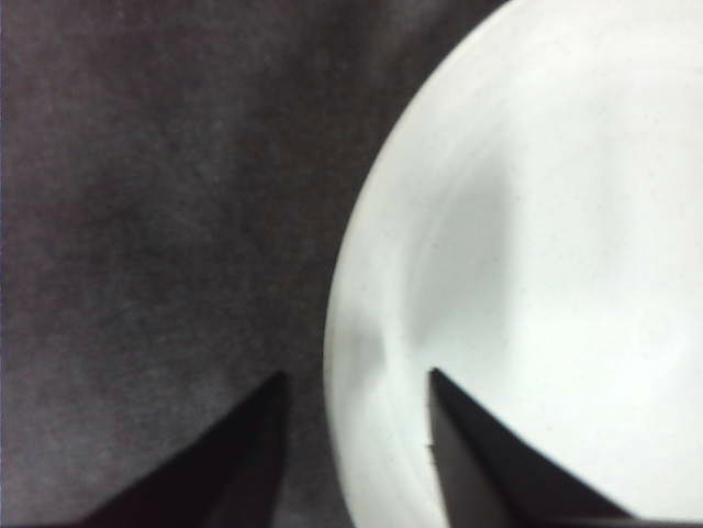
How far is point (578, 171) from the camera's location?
14.1cm

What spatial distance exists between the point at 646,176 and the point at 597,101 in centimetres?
2.7

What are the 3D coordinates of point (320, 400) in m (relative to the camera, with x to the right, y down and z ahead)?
(-0.011, 0.038, 0.140)

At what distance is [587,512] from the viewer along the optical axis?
6.7 centimetres

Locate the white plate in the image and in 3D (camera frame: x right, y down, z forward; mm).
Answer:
(526, 264), at (47, 0, 142)

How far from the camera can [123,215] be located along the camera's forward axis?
0.416 feet

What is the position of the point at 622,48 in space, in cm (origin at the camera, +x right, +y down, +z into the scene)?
(6.9, -5.6, 13.1)

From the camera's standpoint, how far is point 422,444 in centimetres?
13.9

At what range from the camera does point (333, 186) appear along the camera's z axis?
13.4 centimetres

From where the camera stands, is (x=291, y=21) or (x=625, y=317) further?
(x=625, y=317)

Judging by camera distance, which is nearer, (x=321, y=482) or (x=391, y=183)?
(x=391, y=183)

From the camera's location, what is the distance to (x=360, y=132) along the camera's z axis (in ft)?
0.437

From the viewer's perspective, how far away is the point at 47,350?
0.128 metres

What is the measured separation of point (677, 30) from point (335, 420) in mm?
134

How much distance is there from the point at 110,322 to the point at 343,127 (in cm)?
7.9

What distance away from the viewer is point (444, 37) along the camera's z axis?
13.4 centimetres

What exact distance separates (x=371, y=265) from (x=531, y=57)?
6.4 centimetres
